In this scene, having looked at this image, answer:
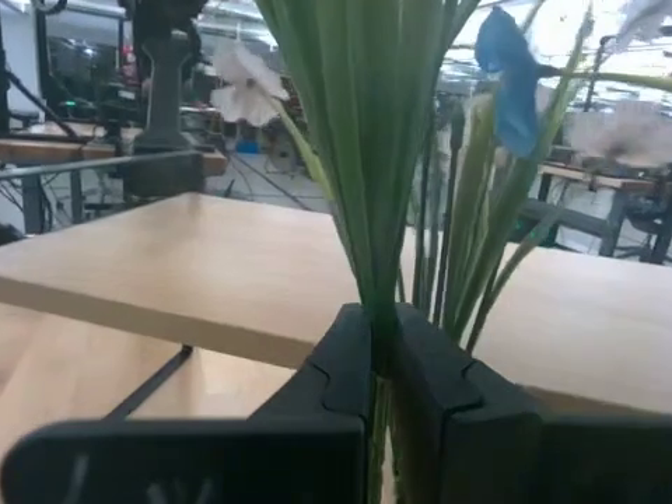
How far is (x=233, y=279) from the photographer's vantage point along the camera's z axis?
20.0 centimetres

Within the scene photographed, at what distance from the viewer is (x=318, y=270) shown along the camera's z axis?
22.5cm

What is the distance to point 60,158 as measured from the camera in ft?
4.93

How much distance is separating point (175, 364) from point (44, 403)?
0.10 m

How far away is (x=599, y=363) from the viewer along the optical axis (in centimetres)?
16.6

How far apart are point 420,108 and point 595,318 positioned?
17.4 centimetres

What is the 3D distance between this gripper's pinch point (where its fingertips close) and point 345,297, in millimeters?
87

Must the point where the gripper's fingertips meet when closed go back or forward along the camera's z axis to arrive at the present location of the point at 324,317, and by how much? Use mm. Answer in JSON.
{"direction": "forward", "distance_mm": 65}

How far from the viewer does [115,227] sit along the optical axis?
0.25 meters

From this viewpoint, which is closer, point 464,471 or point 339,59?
point 464,471

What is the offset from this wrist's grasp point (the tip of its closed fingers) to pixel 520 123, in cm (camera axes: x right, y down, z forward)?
(3.5, -5.0, 0.3)

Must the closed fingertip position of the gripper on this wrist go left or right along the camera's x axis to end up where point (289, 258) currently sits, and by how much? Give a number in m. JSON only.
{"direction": "left", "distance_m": 0.035}

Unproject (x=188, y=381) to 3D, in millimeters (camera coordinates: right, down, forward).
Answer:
(-118, 104, 363)

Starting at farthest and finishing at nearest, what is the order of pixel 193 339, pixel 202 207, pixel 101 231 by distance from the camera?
pixel 202 207 → pixel 101 231 → pixel 193 339

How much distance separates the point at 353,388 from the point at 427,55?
0.06 m

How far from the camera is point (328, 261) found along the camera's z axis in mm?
242

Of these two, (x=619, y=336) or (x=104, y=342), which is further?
(x=104, y=342)

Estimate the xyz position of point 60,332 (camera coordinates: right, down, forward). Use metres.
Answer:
(-0.249, 0.073, 0.408)

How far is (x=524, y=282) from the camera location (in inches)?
10.12

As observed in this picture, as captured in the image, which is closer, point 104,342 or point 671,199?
point 104,342

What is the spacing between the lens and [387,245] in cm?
9.6

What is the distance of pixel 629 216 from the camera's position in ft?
10.66

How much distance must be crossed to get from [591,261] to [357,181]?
11.86 inches

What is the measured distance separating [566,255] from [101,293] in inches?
12.13

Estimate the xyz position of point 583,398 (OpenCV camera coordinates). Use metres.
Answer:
(0.076, 0.045, 0.139)

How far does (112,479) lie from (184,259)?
18.9cm

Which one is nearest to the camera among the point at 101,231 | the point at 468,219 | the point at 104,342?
the point at 468,219
